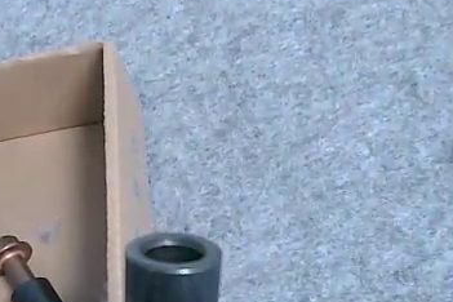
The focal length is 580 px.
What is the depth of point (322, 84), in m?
0.283
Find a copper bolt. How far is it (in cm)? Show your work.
Location: (7, 253)
Opposite edges: (7, 235), (12, 288)
Size in pixels = √((12 - 7)² + (288 - 235)²) = 53 px
Actual size ≈ 2.4 cm
Depth = focal length · actual size / size in pixels = 580 · 2.4 / 53 = 26.3 cm
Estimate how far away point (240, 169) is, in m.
0.272
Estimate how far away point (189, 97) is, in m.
0.295
